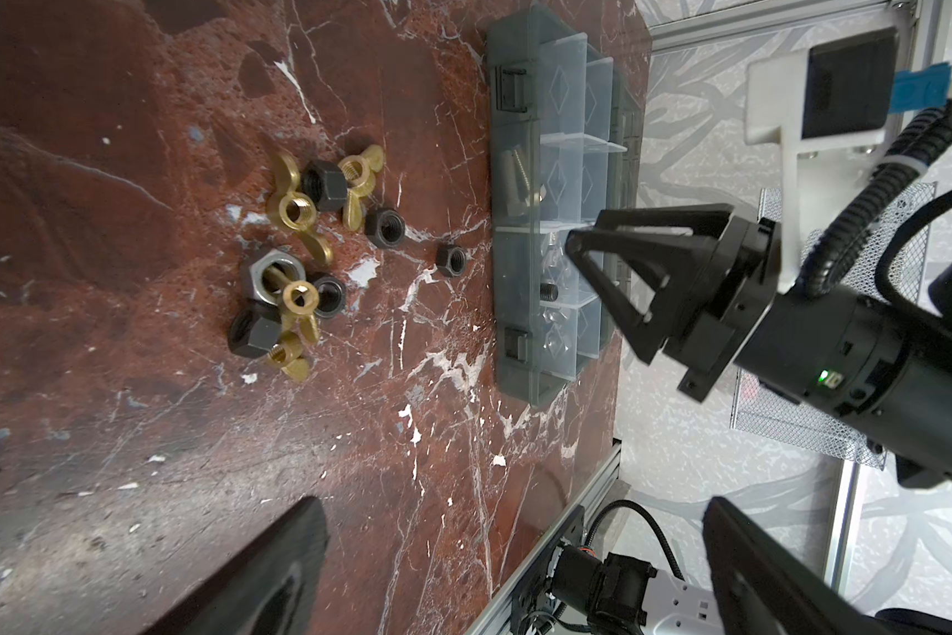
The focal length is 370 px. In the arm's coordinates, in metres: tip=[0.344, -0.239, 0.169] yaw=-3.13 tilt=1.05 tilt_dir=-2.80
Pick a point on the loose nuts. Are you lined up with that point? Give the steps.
Loose nuts: at (294, 269)
Going straight down, the gripper lands at: (235, 389)
Gap right in the image ≈ 0.026 m
Gap up in the image ≈ 0.051 m
Image right, in the arm's axes = (cos(yaw), sin(yaw)) = (cos(-3.13), sin(-3.13)) = (-1.000, -0.012)
Image up, in the arm's axes = (-sin(yaw), cos(yaw)) = (0.012, -1.000)
Move = gap right × image right + gap up × image up = 0.026 × (-1.000, -0.012) + 0.051 × (0.012, -1.000) = (-0.025, -0.051) m
Goal = tip + move = (0.344, -0.239) + (-0.025, -0.051) = (0.319, -0.290) m
Length of the move = √((-0.025)² + (-0.051)²) = 0.057 m
Lined up (within 0.02 m)? 0.057 ≥ 0.02, so no
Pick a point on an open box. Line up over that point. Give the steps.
Open box: at (509, 164)
Going straight down, the gripper lands at: (235, 389)
Gap right in the image ≈ 0.192 m
Gap up in the image ≈ 0.116 m
Image right, in the arm's axes = (cos(yaw), sin(yaw)) = (cos(-3.13), sin(-3.13)) = (-1.000, -0.012)
Image up, in the arm's axes = (-sin(yaw), cos(yaw)) = (0.012, -1.000)
Move = gap right × image right + gap up × image up = 0.192 × (-1.000, -0.012) + 0.116 × (0.012, -1.000) = (-0.191, -0.118) m
Goal = tip + move = (0.344, -0.239) + (-0.191, -0.118) = (0.153, -0.357) m
Length of the move = √((-0.191)² + (-0.118)²) = 0.225 m
Lined up already (within 0.02 m)? 0.225 ≥ 0.02, so no
